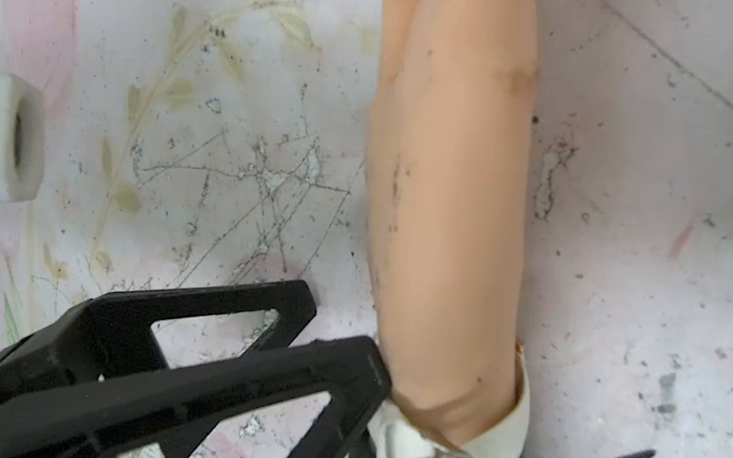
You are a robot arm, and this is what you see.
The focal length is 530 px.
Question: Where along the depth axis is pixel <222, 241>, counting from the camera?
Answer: roughly 26.4 cm

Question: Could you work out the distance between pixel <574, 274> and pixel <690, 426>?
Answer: roughly 4.9 cm

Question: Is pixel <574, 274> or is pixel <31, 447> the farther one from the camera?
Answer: pixel <574, 274>

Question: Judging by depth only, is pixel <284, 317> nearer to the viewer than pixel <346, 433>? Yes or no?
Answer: no

